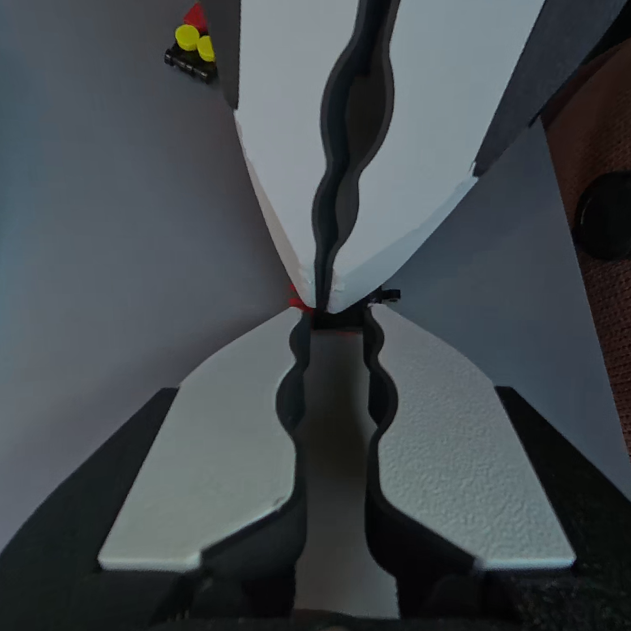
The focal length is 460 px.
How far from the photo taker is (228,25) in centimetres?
10.6

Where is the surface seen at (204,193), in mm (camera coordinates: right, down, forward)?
(-38, -41, 163)

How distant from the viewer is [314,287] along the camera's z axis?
13.1 cm

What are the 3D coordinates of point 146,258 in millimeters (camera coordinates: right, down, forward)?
(-56, -18, 157)

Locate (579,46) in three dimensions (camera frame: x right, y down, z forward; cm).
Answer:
(5.1, -5.1, 8.8)

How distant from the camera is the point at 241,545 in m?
0.064

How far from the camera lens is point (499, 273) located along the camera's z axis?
0.543ft

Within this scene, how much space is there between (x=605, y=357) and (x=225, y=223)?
0.155m

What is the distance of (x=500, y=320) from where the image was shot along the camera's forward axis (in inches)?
6.37

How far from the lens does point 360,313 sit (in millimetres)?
154

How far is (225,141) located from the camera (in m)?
0.168

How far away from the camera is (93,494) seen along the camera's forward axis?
72mm

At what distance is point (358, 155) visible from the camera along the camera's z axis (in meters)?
0.169
